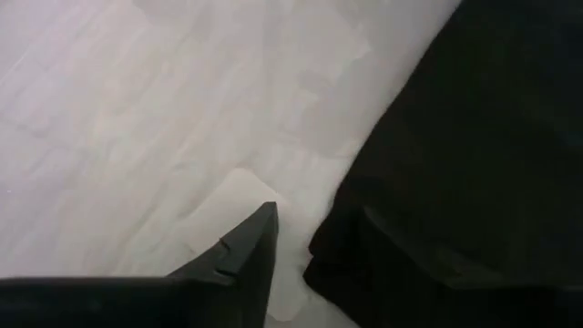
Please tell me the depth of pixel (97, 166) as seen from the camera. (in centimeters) about 10.8 centimeters
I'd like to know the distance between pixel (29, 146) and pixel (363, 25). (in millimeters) about 144 millimeters
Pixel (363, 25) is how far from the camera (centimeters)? about 13.6 centimeters
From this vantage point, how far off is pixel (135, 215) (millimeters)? about 107 millimeters
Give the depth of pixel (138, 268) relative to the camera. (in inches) about 4.1 inches
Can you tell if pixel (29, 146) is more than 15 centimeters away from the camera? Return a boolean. false
